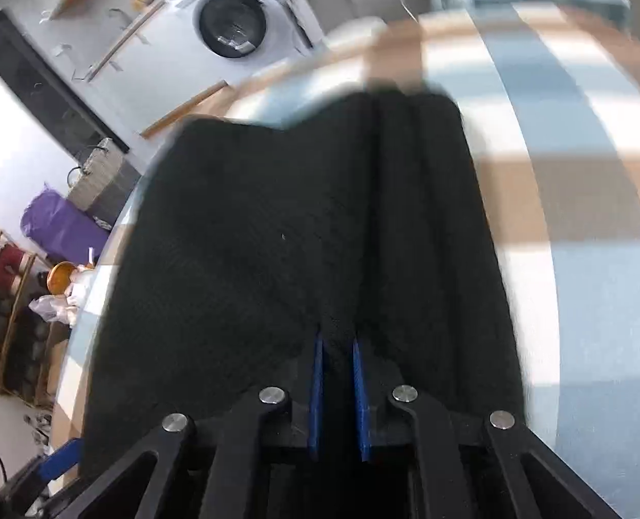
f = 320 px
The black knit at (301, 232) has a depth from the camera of 6.2 inches.
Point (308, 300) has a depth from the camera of 5.4 inches.
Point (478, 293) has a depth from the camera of 4.4 inches.
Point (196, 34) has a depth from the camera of 54.8 inches.
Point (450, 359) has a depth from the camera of 4.1 inches.
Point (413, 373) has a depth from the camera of 4.1 inches.
